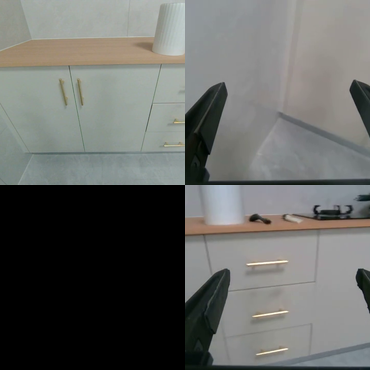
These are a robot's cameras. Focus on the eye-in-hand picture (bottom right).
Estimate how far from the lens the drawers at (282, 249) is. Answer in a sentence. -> The range from the camera to the drawers at (282, 249) is 0.625 metres.
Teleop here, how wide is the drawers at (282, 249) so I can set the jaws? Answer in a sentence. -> The breadth of the drawers at (282, 249) is about 0.211 metres.
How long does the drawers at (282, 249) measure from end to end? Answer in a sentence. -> The estimated length of the drawers at (282, 249) is 0.392 metres.
